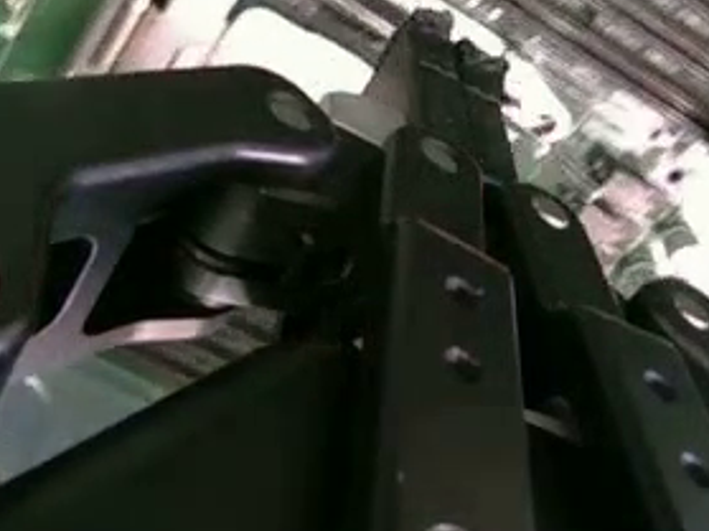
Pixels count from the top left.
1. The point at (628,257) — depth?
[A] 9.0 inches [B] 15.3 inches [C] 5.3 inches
A
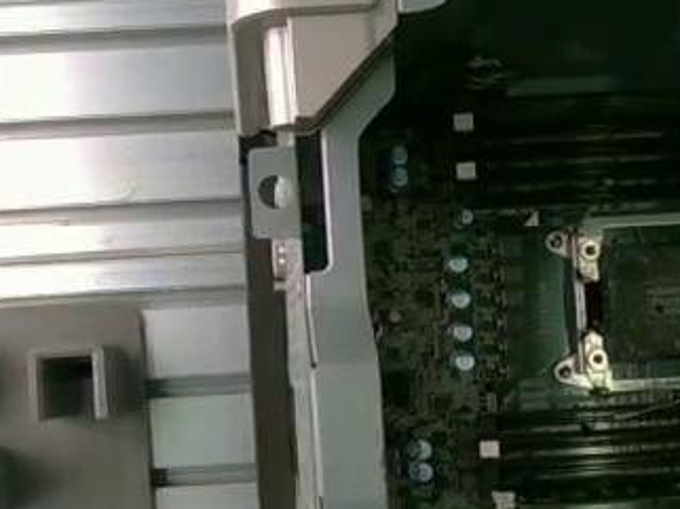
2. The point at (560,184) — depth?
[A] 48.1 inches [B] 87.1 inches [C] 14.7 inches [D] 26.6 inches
C
